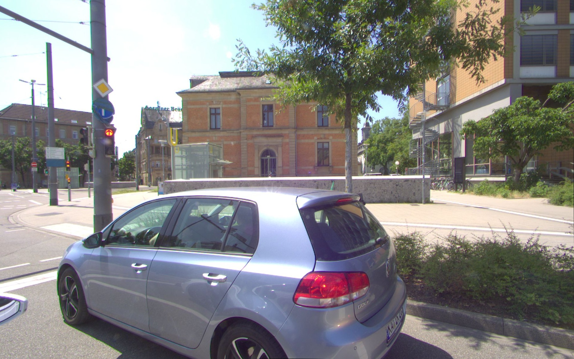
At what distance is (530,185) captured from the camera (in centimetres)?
1935

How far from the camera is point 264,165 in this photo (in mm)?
43581

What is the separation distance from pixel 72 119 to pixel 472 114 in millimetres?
89524

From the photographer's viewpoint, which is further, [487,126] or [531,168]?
[531,168]

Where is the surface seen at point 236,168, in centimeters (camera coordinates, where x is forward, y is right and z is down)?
(3365, -585, -180)

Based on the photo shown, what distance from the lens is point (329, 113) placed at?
17.5 ft

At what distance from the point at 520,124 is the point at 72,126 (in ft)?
301

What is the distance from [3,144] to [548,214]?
89249 mm

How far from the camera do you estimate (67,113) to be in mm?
77669

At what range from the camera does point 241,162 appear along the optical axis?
33415 mm

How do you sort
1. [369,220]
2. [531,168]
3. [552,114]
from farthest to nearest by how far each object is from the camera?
[531,168], [552,114], [369,220]

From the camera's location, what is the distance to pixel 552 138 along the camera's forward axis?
53.4 feet

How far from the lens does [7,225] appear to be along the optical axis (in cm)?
1131

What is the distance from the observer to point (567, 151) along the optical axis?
66.1 ft

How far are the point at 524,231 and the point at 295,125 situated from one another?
27.2m

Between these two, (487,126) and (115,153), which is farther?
(487,126)

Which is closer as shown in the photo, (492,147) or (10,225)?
(10,225)

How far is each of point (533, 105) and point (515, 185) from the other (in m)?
4.97

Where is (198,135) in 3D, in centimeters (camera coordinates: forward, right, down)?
(3380, -1026, -551)

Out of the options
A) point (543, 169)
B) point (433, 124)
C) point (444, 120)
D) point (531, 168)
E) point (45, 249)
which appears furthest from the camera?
point (433, 124)

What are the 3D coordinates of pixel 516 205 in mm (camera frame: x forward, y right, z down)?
(13614, 10607, 936)

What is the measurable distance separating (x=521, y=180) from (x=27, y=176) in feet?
304

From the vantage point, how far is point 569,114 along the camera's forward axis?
1675 centimetres
